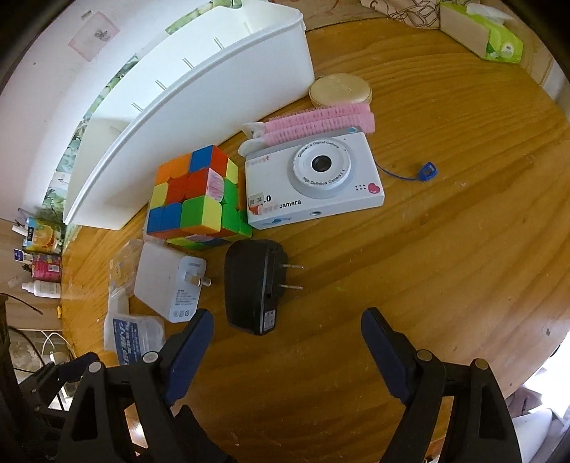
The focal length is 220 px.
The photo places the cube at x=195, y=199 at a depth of 11.7 centimetres.
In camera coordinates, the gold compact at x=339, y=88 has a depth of 14.2 centimetres.
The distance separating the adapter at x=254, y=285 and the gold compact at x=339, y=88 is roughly 16.8 centimetres.
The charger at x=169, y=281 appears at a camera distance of 14.4 centimetres.
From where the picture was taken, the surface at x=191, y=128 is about 14.9 centimetres away.
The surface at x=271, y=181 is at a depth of 14.1 centimetres.
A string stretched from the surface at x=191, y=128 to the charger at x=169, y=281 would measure 12.4 centimetres.
